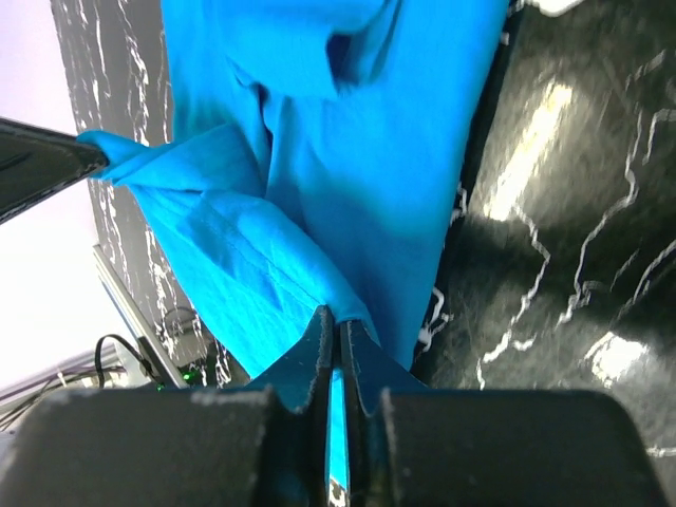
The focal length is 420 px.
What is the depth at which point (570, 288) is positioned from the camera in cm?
12.9

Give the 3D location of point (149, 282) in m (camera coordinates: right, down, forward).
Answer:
(-0.235, 0.030, 0.503)

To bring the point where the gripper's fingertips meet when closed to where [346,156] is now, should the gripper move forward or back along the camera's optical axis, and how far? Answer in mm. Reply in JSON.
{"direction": "forward", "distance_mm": 20}

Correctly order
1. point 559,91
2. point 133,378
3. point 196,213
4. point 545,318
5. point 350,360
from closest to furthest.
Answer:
1. point 350,360
2. point 559,91
3. point 545,318
4. point 196,213
5. point 133,378

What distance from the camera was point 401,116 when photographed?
14.5cm

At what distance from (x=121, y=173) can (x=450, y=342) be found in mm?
197

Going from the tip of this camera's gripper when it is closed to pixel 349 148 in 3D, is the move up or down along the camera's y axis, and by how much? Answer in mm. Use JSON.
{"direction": "up", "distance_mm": 64}

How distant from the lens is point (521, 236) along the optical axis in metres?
0.135

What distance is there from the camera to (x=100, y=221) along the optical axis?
0.604 meters

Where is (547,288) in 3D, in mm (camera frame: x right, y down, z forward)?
(67, 10, 134)

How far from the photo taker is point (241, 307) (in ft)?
0.681

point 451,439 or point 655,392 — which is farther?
point 655,392

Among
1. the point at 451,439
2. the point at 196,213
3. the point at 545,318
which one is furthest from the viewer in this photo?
the point at 196,213

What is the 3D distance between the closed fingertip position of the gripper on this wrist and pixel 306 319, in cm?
2.7

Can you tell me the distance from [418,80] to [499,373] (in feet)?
0.364

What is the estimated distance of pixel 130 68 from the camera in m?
0.337

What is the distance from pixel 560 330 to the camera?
13.5 centimetres

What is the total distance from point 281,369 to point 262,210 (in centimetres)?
11.1

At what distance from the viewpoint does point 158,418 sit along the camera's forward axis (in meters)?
0.033

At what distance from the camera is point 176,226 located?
0.209 metres

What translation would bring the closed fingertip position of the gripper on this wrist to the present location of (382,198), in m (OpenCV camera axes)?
(0.018, -0.043, 0.012)

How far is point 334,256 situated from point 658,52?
12.9 cm

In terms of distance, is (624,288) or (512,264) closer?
(624,288)

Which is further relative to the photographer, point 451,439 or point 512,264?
point 512,264

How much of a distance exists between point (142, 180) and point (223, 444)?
217 mm

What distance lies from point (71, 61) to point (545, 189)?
0.537 metres

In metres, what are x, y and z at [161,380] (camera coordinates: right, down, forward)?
(-0.262, 0.177, 0.594)
